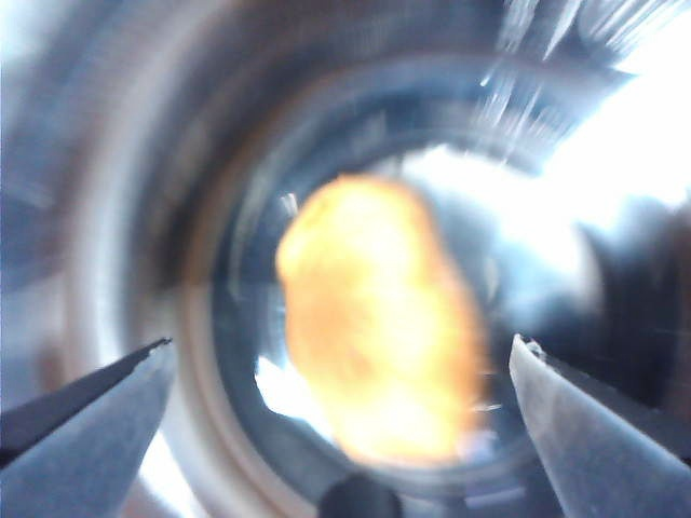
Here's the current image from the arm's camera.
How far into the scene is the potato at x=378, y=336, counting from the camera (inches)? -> 6
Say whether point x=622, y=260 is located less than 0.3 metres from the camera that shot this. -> yes
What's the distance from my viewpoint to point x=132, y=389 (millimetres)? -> 90
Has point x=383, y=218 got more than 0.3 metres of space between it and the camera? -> no
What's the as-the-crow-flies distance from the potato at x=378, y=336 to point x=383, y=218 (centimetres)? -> 4
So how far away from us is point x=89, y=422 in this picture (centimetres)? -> 8
